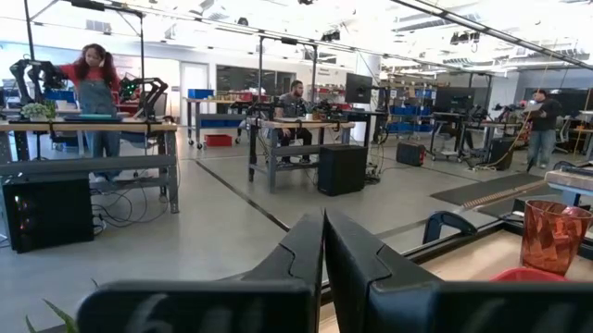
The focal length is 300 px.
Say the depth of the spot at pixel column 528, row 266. 0.53m
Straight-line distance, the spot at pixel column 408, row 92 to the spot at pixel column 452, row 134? 1.05m
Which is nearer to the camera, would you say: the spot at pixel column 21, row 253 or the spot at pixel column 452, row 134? The spot at pixel column 21, row 253
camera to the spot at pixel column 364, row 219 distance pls 2.93m
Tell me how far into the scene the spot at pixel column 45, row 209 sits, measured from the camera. 2.13m
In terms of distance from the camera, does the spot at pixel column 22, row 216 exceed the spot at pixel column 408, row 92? No
